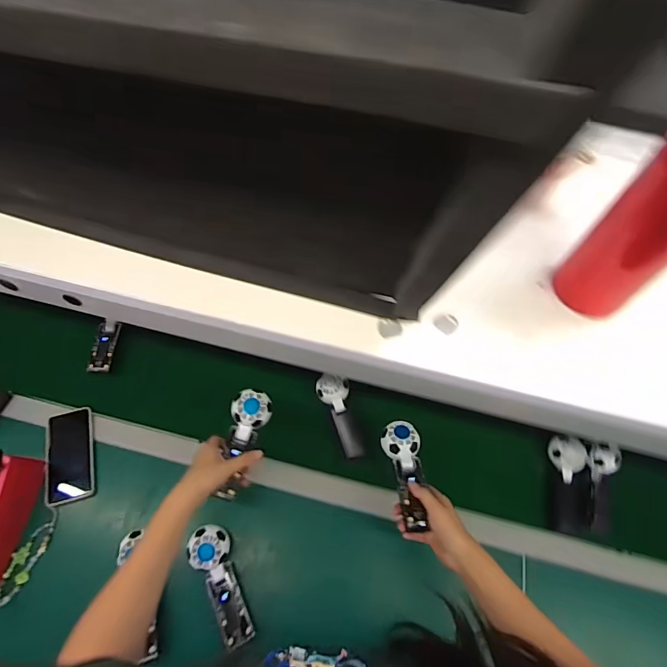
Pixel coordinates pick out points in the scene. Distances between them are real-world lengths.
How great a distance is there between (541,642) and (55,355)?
35.79 inches

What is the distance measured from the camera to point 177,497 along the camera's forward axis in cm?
55.8

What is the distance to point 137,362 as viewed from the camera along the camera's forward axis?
3.004 ft

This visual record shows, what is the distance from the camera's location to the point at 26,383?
32.61 inches

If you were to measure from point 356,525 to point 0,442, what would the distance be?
68.8 centimetres

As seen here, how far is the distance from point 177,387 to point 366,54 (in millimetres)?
980

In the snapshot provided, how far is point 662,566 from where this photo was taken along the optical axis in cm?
79.8

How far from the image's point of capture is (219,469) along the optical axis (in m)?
0.62

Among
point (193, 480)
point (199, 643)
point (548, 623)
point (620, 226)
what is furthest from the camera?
point (199, 643)

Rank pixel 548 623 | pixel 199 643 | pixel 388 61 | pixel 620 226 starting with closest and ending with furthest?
1. pixel 388 61
2. pixel 620 226
3. pixel 548 623
4. pixel 199 643

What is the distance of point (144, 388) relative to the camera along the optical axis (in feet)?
3.09

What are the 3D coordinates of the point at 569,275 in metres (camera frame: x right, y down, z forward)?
(0.207, -0.051, 0.364)

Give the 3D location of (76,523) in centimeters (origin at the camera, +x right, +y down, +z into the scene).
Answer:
(-43.9, 32.5, 72.8)

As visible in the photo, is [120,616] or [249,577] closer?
[120,616]

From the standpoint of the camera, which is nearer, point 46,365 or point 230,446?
point 230,446

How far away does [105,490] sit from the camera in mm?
763

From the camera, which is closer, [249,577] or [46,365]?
[249,577]

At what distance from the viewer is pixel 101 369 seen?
837mm

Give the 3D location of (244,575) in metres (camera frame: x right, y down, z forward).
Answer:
(-0.149, 0.403, 0.713)

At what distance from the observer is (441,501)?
616 mm

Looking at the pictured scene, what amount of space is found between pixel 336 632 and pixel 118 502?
428 millimetres

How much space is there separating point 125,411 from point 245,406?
1.356ft

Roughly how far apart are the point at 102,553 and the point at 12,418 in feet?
1.09
